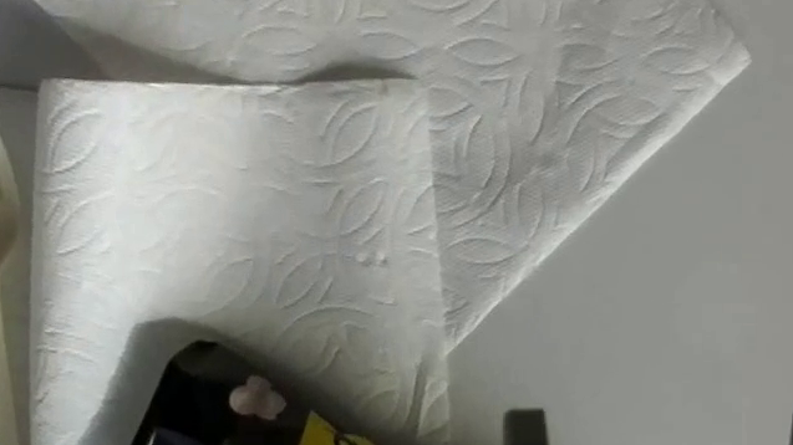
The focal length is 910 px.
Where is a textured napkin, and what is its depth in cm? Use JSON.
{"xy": [234, 224], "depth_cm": 34.8}
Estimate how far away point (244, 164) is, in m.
0.345
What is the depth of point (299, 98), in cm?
34.4
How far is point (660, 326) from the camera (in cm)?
37.1
